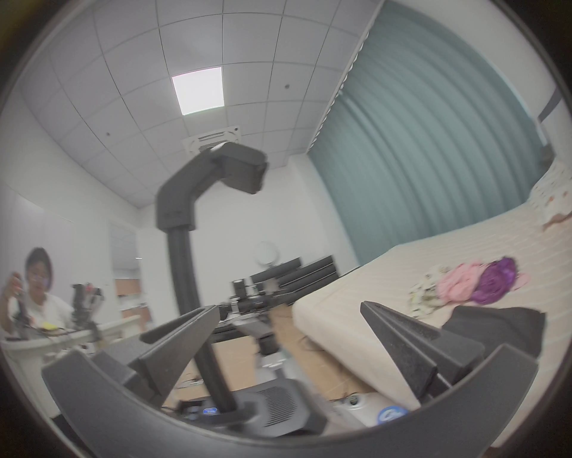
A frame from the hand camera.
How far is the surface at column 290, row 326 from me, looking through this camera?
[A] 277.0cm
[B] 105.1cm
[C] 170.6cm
C
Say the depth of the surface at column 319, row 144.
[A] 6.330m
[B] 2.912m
B
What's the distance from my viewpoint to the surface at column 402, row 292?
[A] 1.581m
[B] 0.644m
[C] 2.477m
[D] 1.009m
B
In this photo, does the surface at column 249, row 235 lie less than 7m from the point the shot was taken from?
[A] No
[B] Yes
B
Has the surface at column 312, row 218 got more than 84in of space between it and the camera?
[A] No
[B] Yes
B
